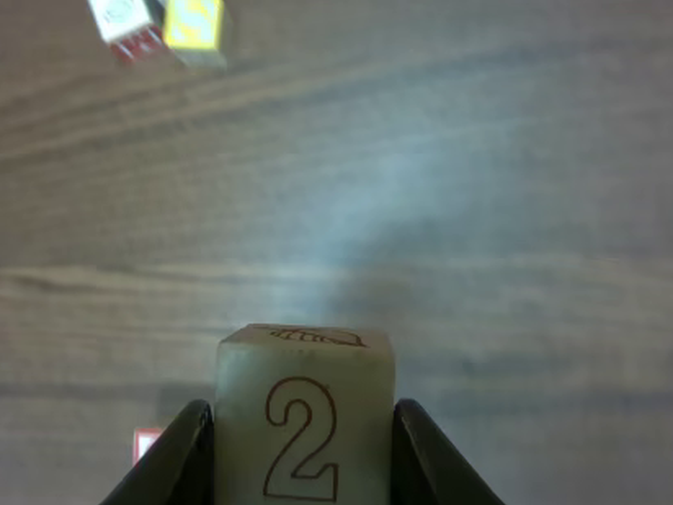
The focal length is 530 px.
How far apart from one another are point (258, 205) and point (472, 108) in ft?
0.44

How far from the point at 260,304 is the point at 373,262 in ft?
0.23

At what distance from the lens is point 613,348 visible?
29.5cm

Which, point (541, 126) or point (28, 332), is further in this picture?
point (28, 332)

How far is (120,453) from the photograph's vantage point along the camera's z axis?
12.42 inches

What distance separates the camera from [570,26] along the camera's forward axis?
0.974 feet

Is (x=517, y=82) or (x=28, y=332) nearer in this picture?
(x=517, y=82)

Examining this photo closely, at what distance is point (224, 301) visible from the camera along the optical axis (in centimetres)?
31.0

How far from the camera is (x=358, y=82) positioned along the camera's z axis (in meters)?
0.30

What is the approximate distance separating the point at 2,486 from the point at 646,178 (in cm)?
42.1

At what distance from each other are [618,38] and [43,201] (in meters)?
0.35

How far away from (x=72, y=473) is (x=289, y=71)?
10.93 inches

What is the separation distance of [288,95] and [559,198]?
16.3cm

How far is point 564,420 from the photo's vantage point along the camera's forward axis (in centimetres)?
29.8

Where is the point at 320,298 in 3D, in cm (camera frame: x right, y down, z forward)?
(-1.0, 2.6, 30.6)

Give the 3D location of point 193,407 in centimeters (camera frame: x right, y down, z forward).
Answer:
(-2.4, 2.6, 8.8)

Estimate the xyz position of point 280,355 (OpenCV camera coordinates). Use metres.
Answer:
(-0.010, 0.017, 0.089)

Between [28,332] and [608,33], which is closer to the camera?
[608,33]

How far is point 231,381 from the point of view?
0.293 feet

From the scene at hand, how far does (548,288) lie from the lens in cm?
29.7

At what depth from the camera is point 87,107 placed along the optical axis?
315 millimetres
